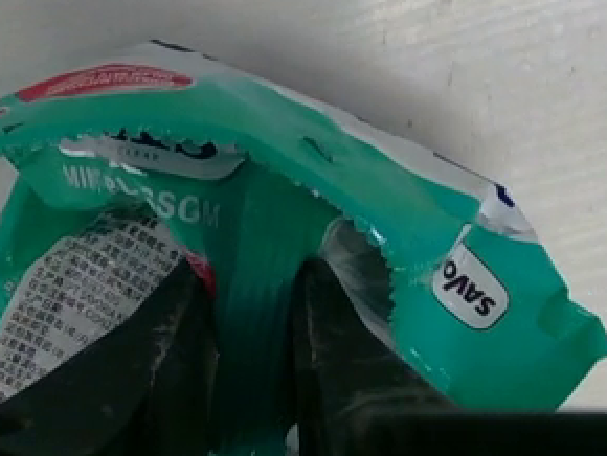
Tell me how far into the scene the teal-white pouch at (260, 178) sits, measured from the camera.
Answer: The camera is 12.9 centimetres from the teal-white pouch at (260, 178).
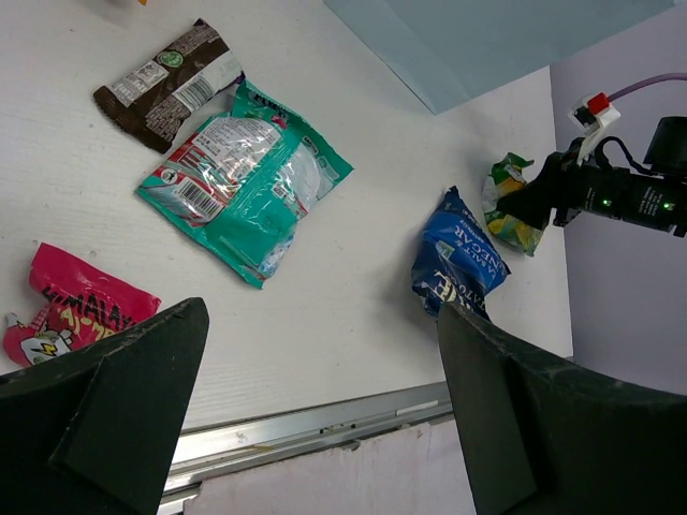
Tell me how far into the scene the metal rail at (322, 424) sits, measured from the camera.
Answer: The camera is 40.9 centimetres from the metal rail at (322, 424).
